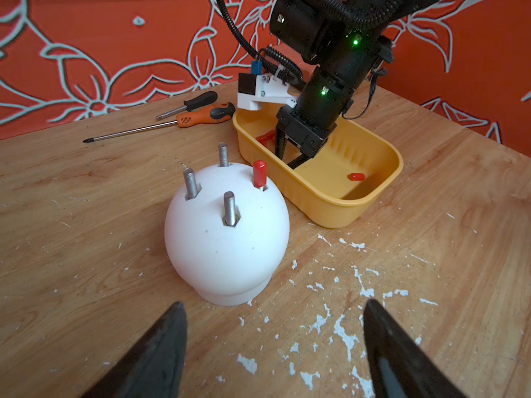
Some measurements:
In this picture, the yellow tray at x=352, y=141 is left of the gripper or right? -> Hmm, right.
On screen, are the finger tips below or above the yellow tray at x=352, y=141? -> In the image, the finger tips are below the yellow tray at x=352, y=141.
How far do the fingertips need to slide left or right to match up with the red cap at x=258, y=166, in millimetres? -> I'd say 12mm left.
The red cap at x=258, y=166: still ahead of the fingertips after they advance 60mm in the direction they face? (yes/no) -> Yes
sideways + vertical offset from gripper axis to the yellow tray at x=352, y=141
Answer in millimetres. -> It's 131mm right and 46mm down in the gripper's frame.
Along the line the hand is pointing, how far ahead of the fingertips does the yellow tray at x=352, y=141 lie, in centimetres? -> Something like 32.1cm.
